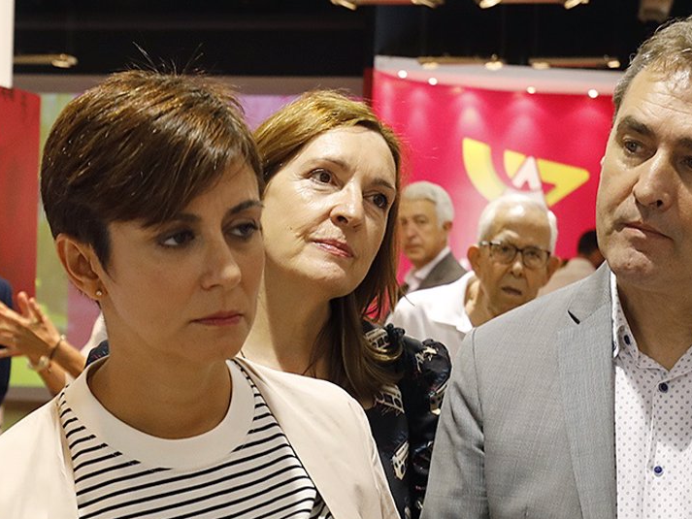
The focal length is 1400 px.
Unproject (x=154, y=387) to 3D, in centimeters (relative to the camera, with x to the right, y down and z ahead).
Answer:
(-24, 16, 172)

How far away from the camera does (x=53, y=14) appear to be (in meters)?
16.3

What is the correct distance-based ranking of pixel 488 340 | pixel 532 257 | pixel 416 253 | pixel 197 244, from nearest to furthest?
1. pixel 197 244
2. pixel 488 340
3. pixel 532 257
4. pixel 416 253

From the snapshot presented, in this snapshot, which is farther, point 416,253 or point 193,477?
point 416,253

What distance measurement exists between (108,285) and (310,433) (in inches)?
12.7

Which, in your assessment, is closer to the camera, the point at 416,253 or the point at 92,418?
the point at 92,418

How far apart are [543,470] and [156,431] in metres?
0.57

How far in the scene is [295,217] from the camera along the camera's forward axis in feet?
7.86

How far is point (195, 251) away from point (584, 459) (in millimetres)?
649

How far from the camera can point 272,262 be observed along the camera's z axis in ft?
7.89

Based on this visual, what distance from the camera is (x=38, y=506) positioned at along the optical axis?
1585 mm

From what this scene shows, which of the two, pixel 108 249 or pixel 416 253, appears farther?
pixel 416 253

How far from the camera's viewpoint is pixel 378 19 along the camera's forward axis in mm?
15695

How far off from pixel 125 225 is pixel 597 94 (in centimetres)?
985

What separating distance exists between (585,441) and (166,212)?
699 millimetres

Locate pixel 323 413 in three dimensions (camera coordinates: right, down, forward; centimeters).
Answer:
(-3, 21, 186)

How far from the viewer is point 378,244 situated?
2.49m

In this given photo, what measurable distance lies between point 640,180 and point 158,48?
1542 cm

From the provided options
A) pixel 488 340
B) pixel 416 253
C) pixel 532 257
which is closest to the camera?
pixel 488 340

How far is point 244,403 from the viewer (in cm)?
179

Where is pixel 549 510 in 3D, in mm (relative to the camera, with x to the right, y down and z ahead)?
(284, 350, 1928)

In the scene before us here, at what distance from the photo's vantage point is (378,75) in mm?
11197

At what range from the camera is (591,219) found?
435 inches
